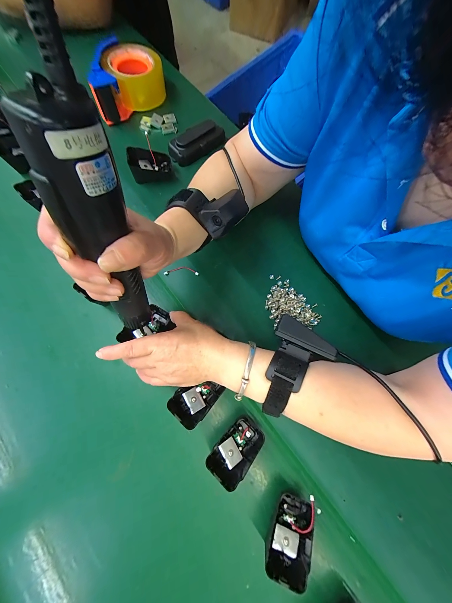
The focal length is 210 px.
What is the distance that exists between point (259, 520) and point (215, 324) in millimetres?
243

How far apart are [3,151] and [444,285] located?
629 mm

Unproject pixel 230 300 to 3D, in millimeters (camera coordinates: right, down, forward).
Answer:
(7, -2, 322)

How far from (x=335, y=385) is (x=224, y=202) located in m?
0.216

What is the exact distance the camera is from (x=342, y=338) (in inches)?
12.71

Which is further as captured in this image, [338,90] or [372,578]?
[372,578]

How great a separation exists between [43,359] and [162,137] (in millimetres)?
428

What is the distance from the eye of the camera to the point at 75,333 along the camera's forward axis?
296 mm

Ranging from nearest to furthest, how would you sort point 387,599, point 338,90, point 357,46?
1. point 357,46
2. point 338,90
3. point 387,599

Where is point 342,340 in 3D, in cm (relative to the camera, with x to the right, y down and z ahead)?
(17.7, 5.9, 32.3)

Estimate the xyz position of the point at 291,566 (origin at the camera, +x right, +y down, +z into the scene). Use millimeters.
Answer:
(69, 275, 220)

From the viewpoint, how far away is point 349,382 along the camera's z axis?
0.661 feet

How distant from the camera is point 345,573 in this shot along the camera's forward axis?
247mm

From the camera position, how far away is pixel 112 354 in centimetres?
22.8

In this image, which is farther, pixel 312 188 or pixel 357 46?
pixel 312 188

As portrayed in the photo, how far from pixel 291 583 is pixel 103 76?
710 mm

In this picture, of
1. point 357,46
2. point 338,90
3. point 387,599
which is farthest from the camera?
point 387,599

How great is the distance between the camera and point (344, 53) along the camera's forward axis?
0.548ft

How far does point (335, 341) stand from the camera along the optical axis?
0.324 meters

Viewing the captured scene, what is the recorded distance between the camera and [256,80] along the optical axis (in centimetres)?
76.8

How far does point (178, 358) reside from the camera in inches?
9.04

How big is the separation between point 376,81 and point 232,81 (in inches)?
31.31

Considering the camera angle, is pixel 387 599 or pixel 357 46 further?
pixel 387 599
